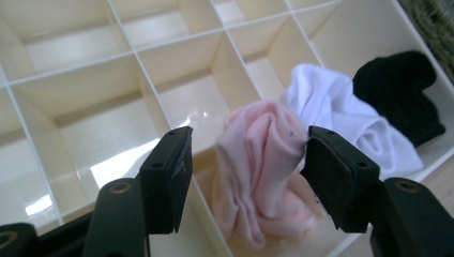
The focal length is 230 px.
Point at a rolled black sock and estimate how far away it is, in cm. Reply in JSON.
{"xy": [399, 93], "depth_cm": 15.6}
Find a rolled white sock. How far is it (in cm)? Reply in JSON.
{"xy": [343, 115], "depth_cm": 14.8}
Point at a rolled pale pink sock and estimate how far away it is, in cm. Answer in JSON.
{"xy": [262, 171], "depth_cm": 9.5}
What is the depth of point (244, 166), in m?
0.093
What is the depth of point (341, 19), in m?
0.195
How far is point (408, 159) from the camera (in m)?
0.126
